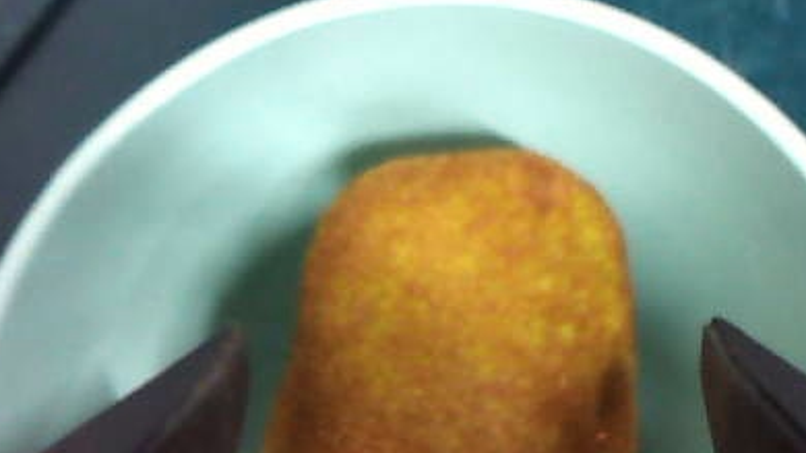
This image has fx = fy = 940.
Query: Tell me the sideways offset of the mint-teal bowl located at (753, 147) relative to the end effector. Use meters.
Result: From here, 0.038 m right.
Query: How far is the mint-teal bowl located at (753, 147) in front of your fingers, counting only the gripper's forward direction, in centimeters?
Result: It's 1.8 cm.
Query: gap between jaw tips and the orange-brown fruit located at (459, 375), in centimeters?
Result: About 0.7 cm.
